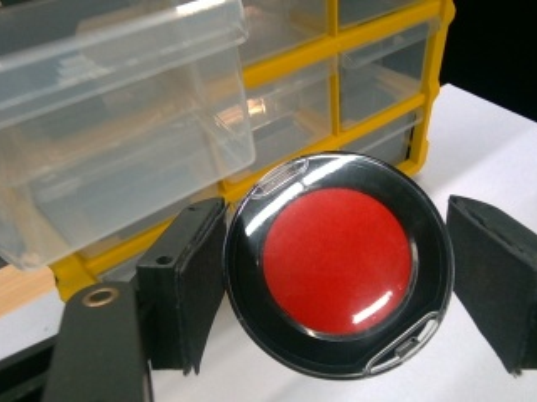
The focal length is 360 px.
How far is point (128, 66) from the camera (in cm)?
11.4
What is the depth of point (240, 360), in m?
0.33
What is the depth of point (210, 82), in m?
0.15
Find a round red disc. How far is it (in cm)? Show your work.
Pixel: (339, 258)
Edges: (285, 208), (390, 313)
Size in pixels = √((390 − 285)² + (313 − 208)²) = 148 px
Actual size ≈ 3.2 cm
Distance from the camera = focal length × actual size ÷ size in pixels = 360 × 3.2 ÷ 148 = 7.8 cm
